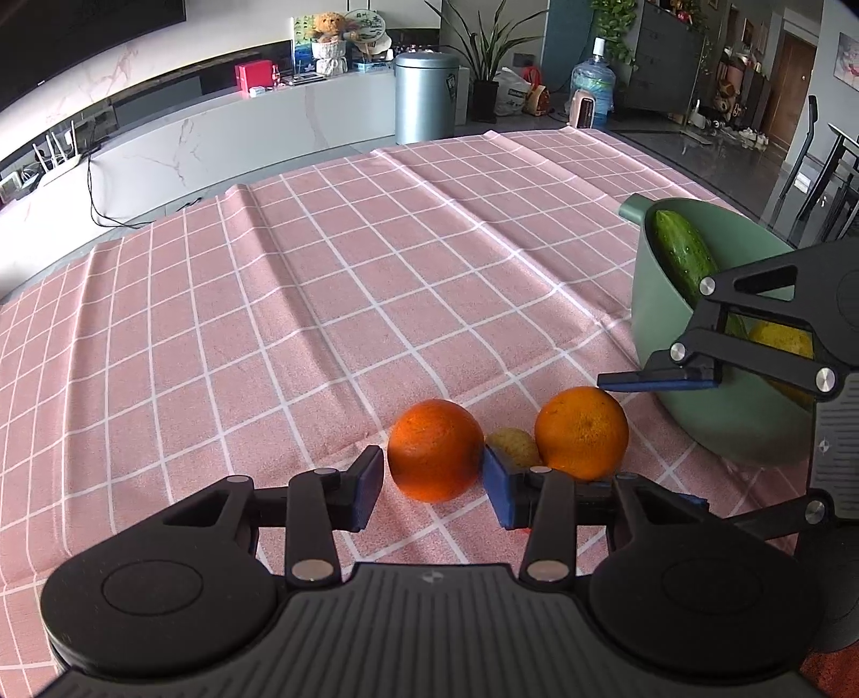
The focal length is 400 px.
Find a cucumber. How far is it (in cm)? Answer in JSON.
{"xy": [690, 262], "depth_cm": 19.3}
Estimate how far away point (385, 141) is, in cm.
150.6
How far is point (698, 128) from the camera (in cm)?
267.8
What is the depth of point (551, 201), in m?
0.365
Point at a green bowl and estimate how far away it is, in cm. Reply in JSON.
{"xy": [744, 420], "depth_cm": 13.7}
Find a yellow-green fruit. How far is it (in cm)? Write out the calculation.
Location: (526, 446)
Endpoints: (495, 431), (541, 461)
Size in pixels = sqrt((541 - 495)^2 + (461 - 431)^2) = 55 px
Real size: about 2.4 cm
Distance from the camera = focal length * real size / size in pixels = 400 * 2.4 / 55 = 17.5 cm
